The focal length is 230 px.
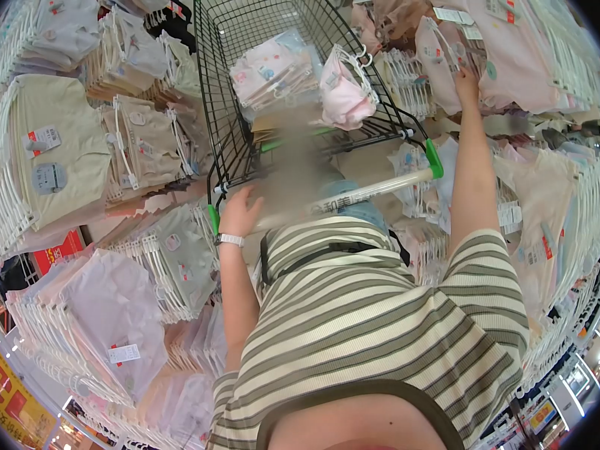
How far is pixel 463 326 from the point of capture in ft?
0.478

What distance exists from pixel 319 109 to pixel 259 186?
2.117 feet

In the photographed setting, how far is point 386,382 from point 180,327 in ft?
2.761

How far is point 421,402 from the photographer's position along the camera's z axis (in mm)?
118

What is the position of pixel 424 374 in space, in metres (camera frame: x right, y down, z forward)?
(0.100, 0.119, 0.135)

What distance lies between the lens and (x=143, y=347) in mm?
379

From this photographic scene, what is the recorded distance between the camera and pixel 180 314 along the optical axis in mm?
577

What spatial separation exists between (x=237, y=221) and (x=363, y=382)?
0.356 metres

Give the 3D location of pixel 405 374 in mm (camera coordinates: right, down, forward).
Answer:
(86, 120, 143)

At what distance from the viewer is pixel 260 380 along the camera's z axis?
7.86 inches

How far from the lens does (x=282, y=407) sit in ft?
0.524

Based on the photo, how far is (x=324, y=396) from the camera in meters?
0.155

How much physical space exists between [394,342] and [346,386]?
55mm

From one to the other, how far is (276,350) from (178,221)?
1.851 ft

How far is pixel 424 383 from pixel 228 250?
37.1 centimetres

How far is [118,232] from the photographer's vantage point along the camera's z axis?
23.52 inches

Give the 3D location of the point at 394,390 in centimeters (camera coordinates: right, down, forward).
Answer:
(7.6, 13.0, 13.6)

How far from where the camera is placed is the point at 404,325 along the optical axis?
7.11 inches
